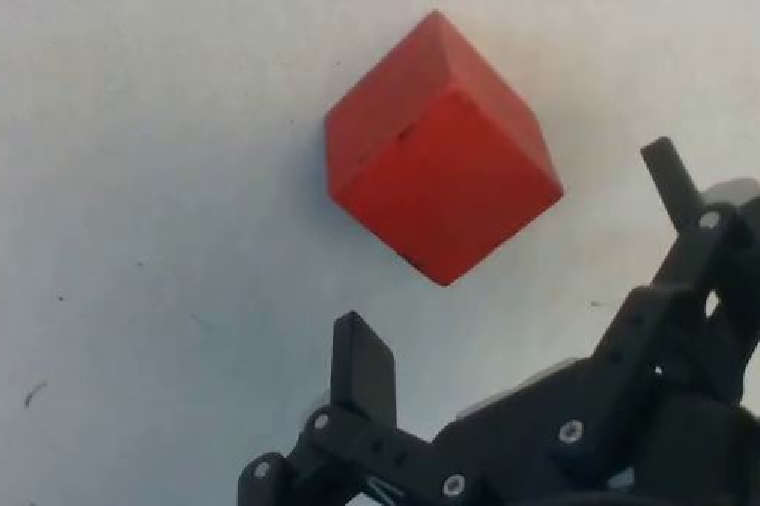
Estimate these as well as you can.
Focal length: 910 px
Query: I need the width of the red cube at (441, 148).
Result: 68 mm or so.
